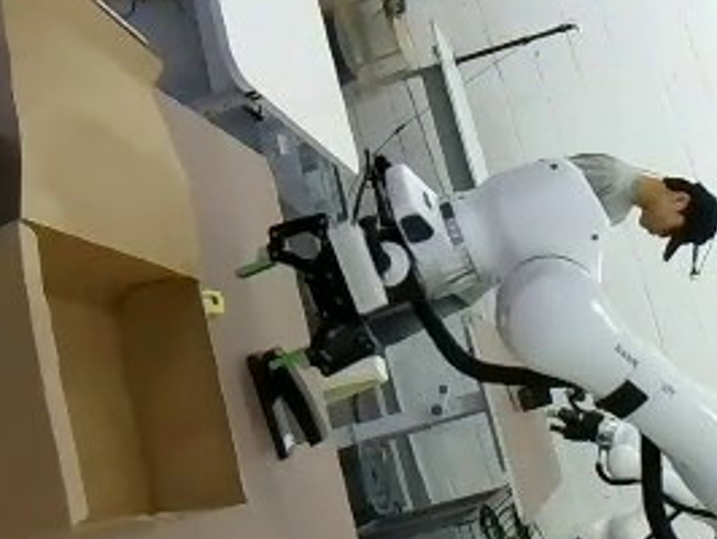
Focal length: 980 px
Looking through the camera, the point at 402,216 is about 0.8 meters away.
Looking through the camera, the point at 529,130 is about 4.4 meters away.
Looking through the camera, the point at 626,276 is about 4.1 meters away.
Looking through the camera, the point at 637,66 is about 4.3 meters away.
Looking through the camera, the point at 686,160 is about 4.1 meters away.
